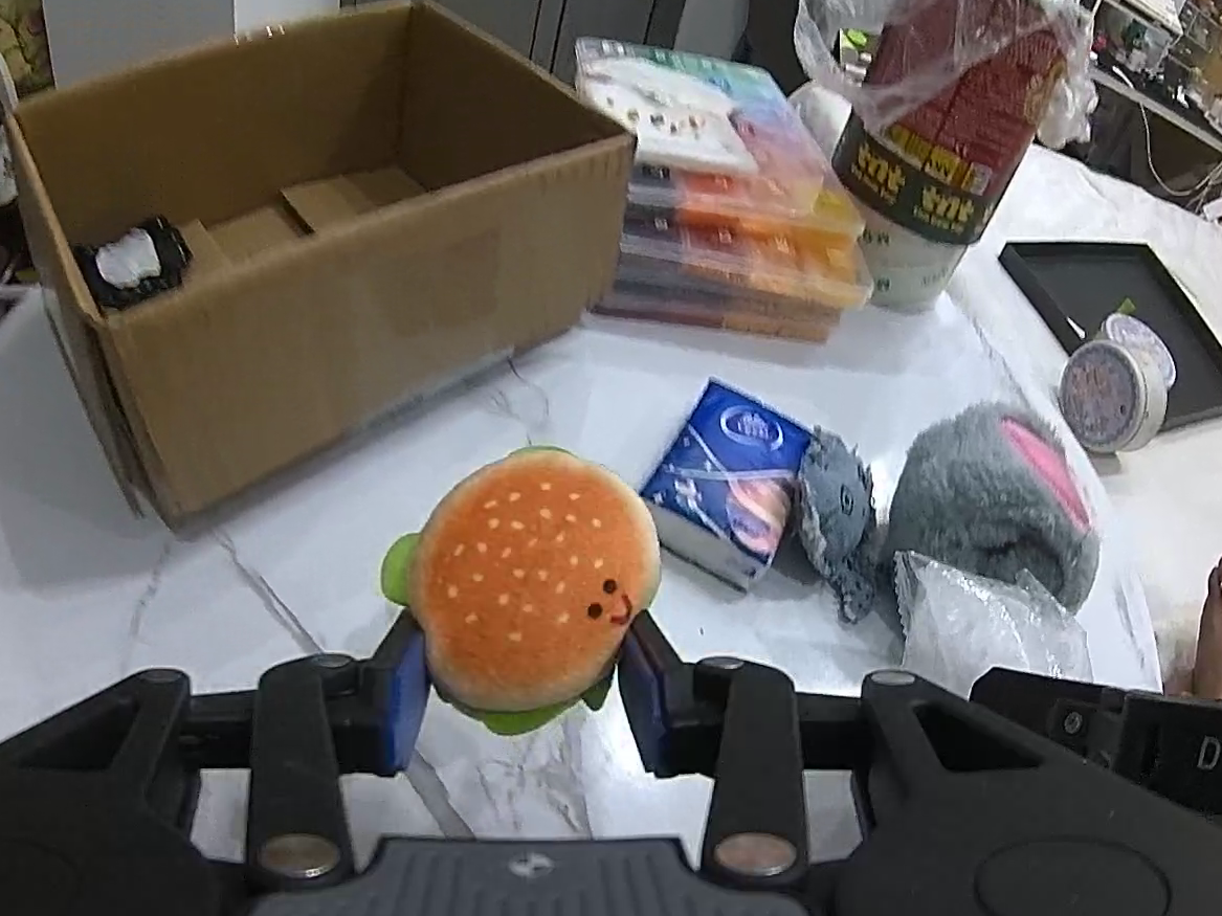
**Could you tell me the width of the blue packet, in inches? Just the number.**
2.0

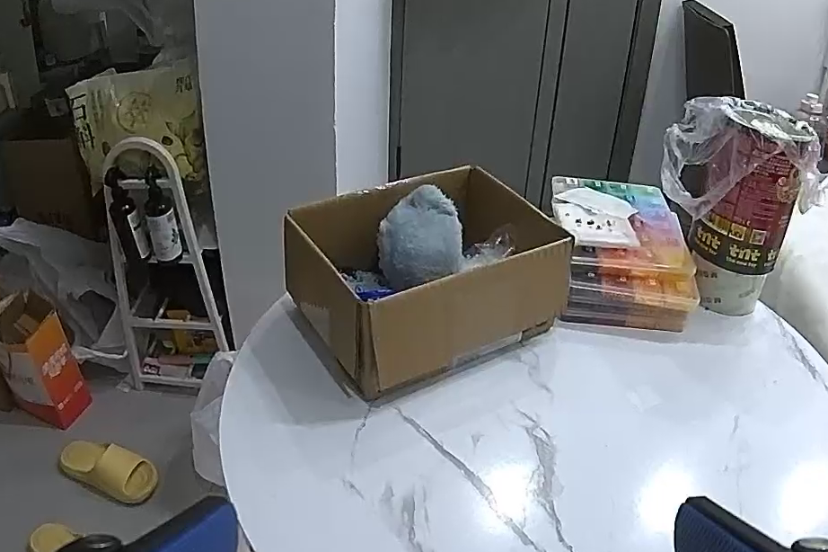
**Could you tell me the width of the cardboard box at 393,341, in inches? Just the number.**
9.0

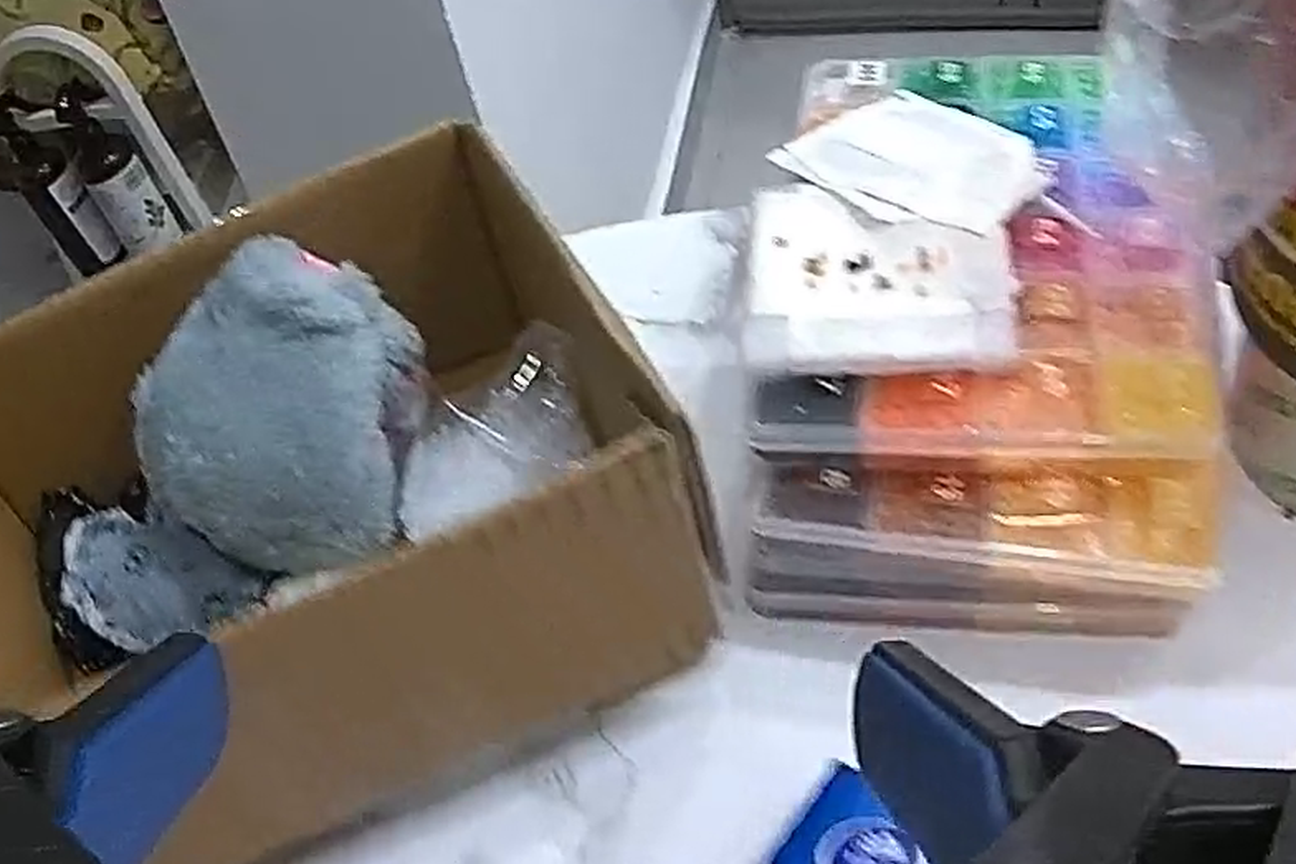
**Could you tell me the width of the grey-blue plush toy at 275,412, in inches? Just the number.**
3.1

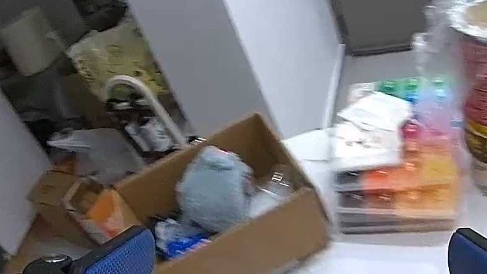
**Could you tell me the width of the fluffy grey-blue soft toy, in inches? Just the number.**
3.2

